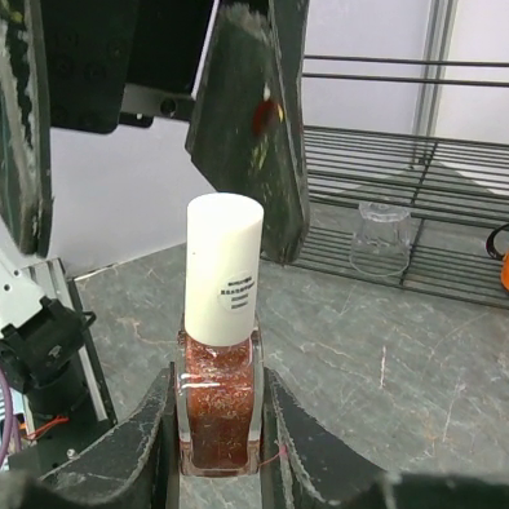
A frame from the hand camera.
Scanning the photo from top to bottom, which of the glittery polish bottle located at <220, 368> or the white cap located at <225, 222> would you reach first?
The white cap.
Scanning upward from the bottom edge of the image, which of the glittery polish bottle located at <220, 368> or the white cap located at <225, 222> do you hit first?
The glittery polish bottle.
